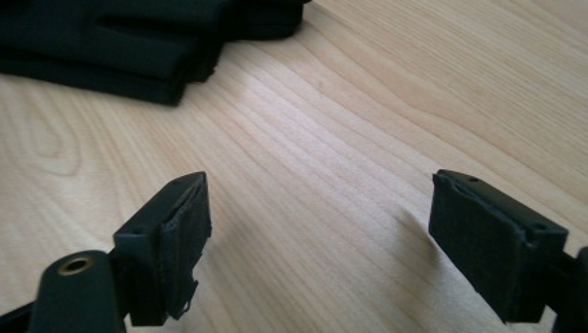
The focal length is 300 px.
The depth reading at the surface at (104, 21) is 0.132 m.
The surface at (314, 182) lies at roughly 0.119 m from the camera.
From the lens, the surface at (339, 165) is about 0.122 m away.
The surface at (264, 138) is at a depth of 0.128 m.
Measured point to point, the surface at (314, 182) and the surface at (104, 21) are 0.116 m apart.
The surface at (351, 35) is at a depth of 0.158 m.
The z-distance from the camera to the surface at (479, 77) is 0.144 m.
